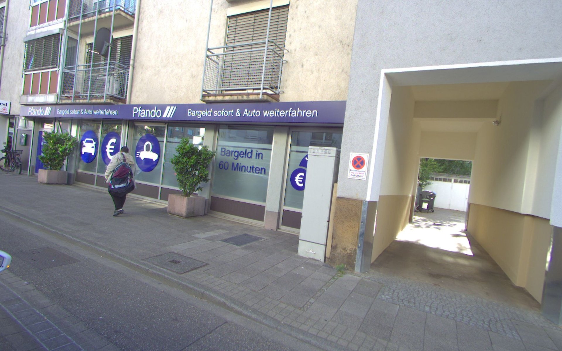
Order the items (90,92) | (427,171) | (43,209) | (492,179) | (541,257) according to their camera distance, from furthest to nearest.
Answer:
(427,171) → (90,92) → (492,179) → (43,209) → (541,257)

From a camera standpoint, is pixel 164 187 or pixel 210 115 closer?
pixel 210 115

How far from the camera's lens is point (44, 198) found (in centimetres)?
795

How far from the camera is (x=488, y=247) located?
25.5 ft

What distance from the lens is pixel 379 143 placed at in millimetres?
4538

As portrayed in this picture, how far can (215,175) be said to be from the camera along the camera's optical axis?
7.99 m

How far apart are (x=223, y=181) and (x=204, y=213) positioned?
103 centimetres

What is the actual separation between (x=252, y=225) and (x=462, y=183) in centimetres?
3122

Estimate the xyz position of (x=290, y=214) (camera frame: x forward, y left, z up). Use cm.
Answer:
(682, -20, -71)

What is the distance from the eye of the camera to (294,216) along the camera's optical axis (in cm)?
675

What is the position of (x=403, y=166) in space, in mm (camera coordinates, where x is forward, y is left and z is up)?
(8047, -3371, 440)

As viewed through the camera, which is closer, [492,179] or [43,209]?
[43,209]

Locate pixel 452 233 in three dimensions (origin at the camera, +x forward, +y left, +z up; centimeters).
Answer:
(1118, -658, -186)

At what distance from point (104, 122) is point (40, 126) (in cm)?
406

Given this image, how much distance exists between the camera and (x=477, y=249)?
8.03 metres

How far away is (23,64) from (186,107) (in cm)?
1173

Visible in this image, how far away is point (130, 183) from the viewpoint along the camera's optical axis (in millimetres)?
6555

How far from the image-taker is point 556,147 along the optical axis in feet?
13.6

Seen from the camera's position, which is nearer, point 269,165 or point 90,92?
point 269,165

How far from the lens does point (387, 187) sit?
5854 mm

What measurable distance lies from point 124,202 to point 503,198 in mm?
8705

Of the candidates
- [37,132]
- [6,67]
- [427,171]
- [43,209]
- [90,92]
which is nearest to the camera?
[43,209]

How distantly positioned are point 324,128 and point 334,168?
178cm
